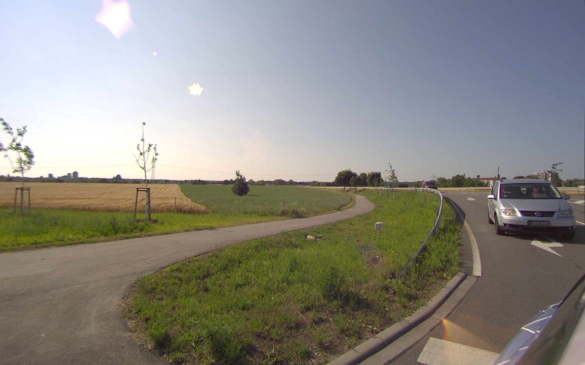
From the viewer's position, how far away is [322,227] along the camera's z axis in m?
14.3

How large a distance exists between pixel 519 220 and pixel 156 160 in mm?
15560

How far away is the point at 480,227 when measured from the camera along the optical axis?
1010 cm

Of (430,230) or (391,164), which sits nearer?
(430,230)

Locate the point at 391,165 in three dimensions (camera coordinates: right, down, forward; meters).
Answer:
(16.85, -2.10, 49.21)

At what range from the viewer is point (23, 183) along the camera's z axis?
1907cm

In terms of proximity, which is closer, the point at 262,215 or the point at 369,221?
the point at 369,221

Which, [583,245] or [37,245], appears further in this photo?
[37,245]

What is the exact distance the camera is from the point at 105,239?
986cm

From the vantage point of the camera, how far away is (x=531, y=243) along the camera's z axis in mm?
7432

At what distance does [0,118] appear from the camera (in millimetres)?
18247

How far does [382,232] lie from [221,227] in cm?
695

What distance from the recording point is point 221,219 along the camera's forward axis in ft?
56.3

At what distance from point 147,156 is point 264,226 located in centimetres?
722

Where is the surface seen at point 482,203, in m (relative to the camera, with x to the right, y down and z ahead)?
(12.72, 1.56, 19.82)

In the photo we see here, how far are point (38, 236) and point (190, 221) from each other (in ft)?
23.6

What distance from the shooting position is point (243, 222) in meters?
15.9

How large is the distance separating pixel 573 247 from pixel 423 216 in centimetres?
571

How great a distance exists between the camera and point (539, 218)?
7929mm

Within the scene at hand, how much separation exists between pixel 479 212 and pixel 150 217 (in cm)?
1744

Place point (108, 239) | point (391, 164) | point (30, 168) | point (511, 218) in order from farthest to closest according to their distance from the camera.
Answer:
point (391, 164) → point (30, 168) → point (108, 239) → point (511, 218)

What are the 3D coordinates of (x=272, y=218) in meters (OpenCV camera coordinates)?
(-0.98, 2.37, 18.92)

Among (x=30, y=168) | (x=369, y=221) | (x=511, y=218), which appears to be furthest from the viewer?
(x=30, y=168)
